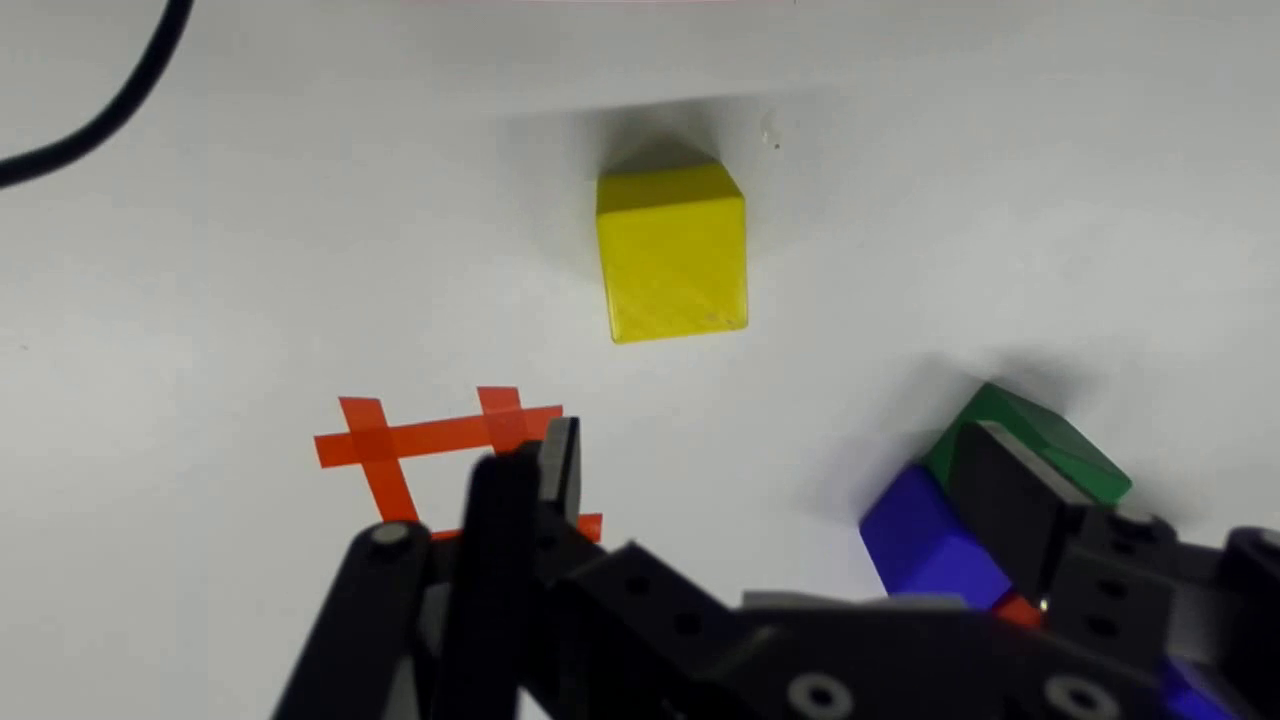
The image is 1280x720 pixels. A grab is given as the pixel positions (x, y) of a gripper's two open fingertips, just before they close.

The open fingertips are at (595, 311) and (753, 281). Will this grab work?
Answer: Yes

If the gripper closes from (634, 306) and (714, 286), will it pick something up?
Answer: No

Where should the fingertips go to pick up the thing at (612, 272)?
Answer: [[575, 257], [760, 234]]

